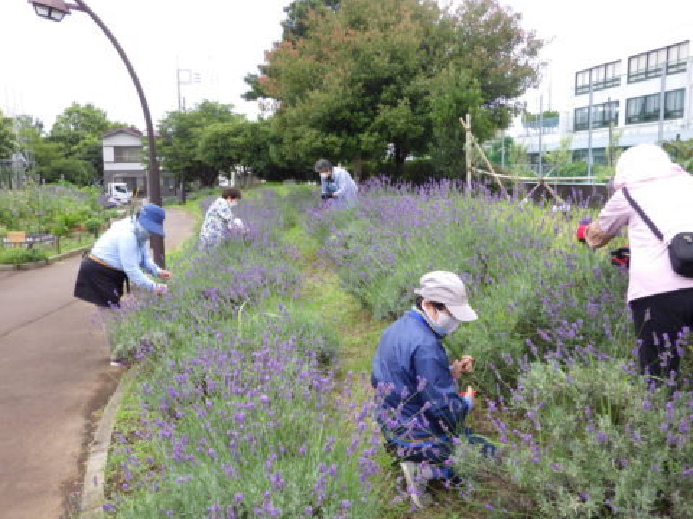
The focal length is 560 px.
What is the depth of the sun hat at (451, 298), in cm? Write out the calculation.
Edges: (420, 278), (477, 315)
Actual size ≈ 28.9 cm
Size in pixels = √((477 − 420)² + (315 − 278)²) = 68 px
Distance = focal length × actual size ÷ size in pixels = 560 × 28.9 ÷ 68 = 238.0 cm
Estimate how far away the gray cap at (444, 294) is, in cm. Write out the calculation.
Edges: (419, 279), (478, 316)
Actual size ≈ 29.2 cm
Size in pixels = √((478 − 419)² + (316 − 279)²) = 70 px
Distance = focal length × actual size ÷ size in pixels = 560 × 29.2 ÷ 70 = 233.6 cm
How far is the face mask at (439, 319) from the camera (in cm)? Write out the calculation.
Edges: (422, 305), (452, 333)
Actual size ≈ 16.9 cm
Size in pixels = √((452 − 422)² + (333 − 305)²) = 41 px
Distance = focal length × actual size ÷ size in pixels = 560 × 16.9 ÷ 41 = 230.8 cm
